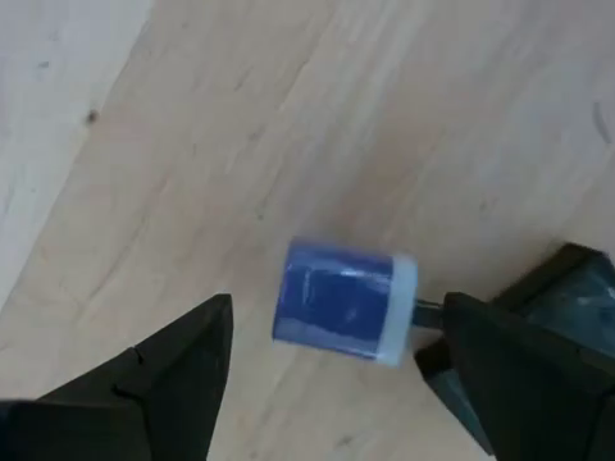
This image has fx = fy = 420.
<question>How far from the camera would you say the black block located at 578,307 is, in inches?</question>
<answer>about 4.7 inches</answer>
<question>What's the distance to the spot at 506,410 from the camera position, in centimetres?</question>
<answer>about 8.0 centimetres</answer>
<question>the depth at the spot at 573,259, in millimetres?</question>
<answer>about 122 millimetres</answer>
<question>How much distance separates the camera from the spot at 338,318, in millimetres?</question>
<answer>about 109 millimetres</answer>
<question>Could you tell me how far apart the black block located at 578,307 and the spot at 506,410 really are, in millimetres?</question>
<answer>about 56 millimetres</answer>
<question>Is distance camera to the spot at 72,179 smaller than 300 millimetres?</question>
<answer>yes</answer>
